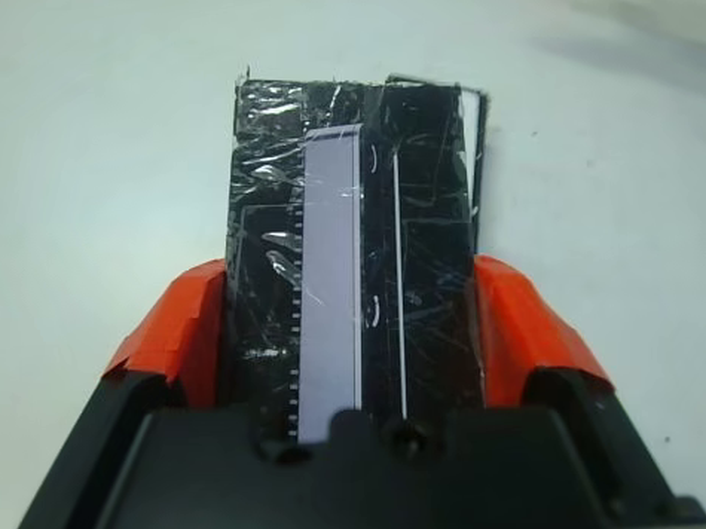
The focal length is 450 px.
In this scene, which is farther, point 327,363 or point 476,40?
point 476,40

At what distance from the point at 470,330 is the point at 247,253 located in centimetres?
5.8

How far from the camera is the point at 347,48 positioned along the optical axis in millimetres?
283

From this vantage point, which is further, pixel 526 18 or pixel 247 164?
pixel 526 18

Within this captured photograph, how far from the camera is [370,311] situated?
105mm

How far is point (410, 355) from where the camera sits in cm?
10.1

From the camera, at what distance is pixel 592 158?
238 mm

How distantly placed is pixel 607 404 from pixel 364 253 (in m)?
0.061

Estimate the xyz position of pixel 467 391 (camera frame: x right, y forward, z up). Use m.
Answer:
(0.026, 0.098, -0.029)

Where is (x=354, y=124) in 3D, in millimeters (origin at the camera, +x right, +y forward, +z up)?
(0, 126, 38)

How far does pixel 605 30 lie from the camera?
31.2 cm

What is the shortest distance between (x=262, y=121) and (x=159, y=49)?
0.189 metres

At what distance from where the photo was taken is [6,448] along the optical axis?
139mm

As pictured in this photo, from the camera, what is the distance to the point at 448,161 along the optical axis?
122 mm

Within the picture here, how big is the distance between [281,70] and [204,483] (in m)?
0.257

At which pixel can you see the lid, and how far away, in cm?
(351, 235), 11.3 cm

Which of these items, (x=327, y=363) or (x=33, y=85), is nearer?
(x=327, y=363)

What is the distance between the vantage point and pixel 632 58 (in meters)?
0.293
